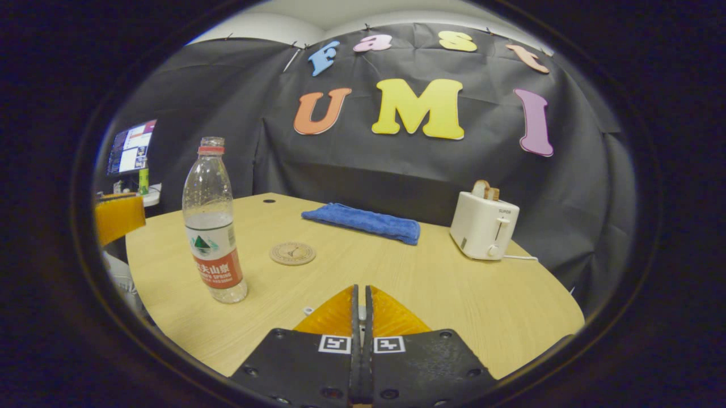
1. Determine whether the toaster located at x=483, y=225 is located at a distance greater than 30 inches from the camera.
No
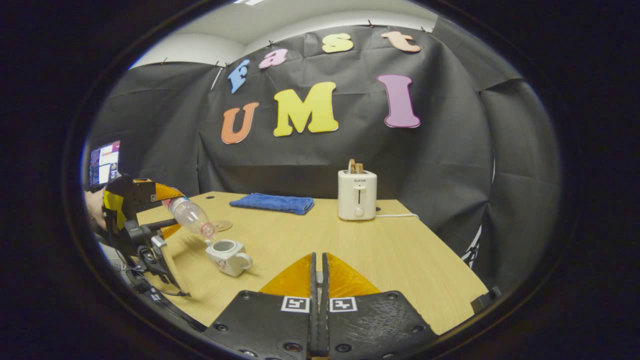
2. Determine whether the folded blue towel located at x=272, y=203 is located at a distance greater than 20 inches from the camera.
Yes
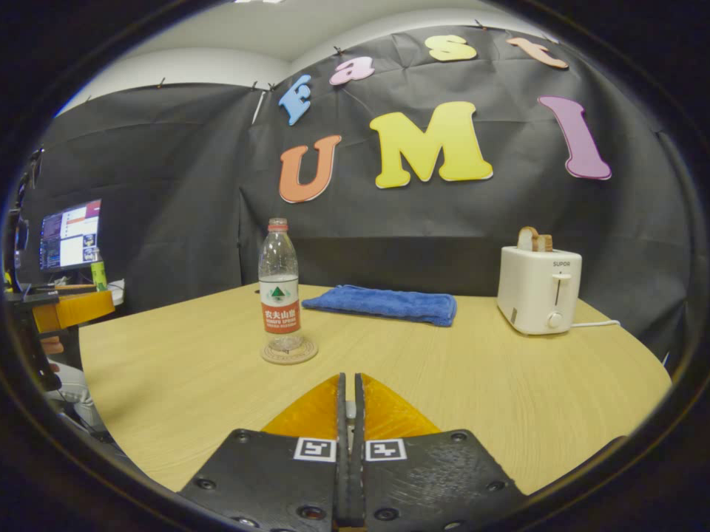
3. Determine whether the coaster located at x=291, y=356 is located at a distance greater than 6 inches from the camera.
Yes
